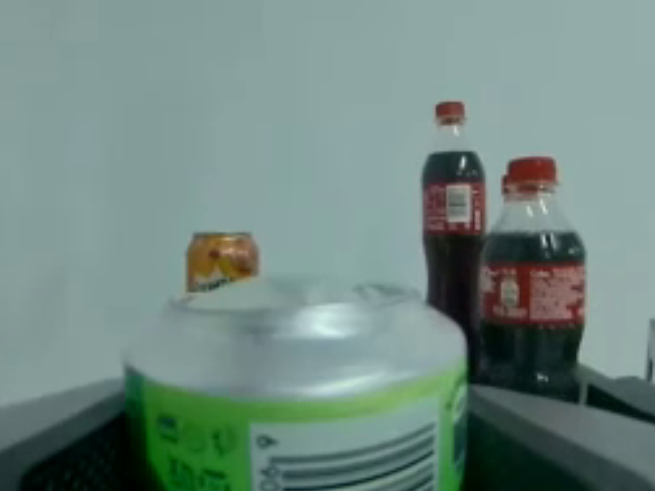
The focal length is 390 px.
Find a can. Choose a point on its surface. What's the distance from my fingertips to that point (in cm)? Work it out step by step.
Where the fingertips would meet: pixel (284, 378), depth ≈ 10.7 cm
Can: pixel (217, 257), depth ≈ 31.2 cm
Ahead = object depth − fingertip depth = 31.2 − 10.7 = 20.5 cm
Right of the fingertips ≈ -6.7 cm
Down from the fingertips ≈ -0.2 cm
Straight-line distance = √(ahead² + right² + down²) = √(20.5² + (-6.7)² + (-0.2)²) = 21.6 cm
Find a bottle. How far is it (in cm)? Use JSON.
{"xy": [531, 332], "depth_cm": 18.5}
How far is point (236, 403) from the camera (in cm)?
6.1
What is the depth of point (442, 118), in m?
0.368
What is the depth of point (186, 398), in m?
0.065
